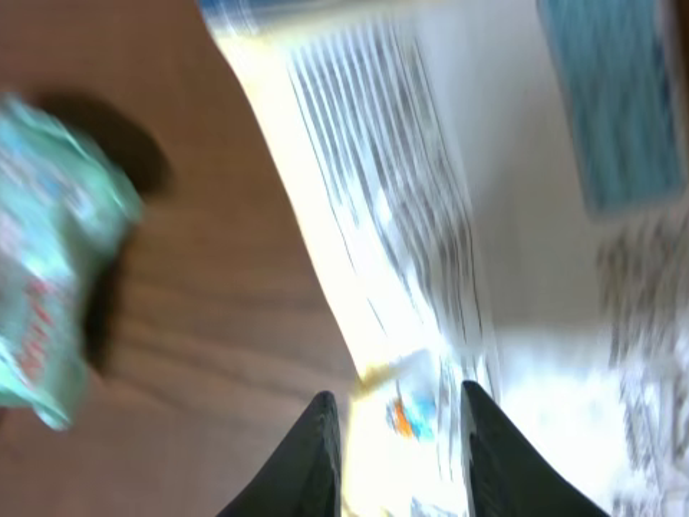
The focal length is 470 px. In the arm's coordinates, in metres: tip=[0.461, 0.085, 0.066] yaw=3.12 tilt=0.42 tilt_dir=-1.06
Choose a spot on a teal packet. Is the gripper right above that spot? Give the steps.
Teal packet: pixel (39, 213)
Spot straight below the gripper: (415, 370)
Error right in the picture ≈ -0.143 m
Error up in the picture ≈ 0.046 m
Picture right, in the arm's axes = (cos(yaw), sin(yaw)) = (cos(3.12), sin(3.12)) = (-1.000, 0.022)
Picture up, in the arm's axes = (-sin(yaw), cos(yaw)) = (-0.022, -1.000)
Move = error right × picture right + error up × picture up = -0.143 × (-1.000, 0.022) + 0.046 × (-0.022, -1.000) = (0.142, -0.049) m
New position = tip + move = (0.461, 0.085) + (0.142, -0.049) = (0.603, 0.036) m
Length of the move = √(0.142² + (-0.049)²) = 0.150 m
Lined up (within 0.02 m)? 0.150 ≥ 0.02, so no
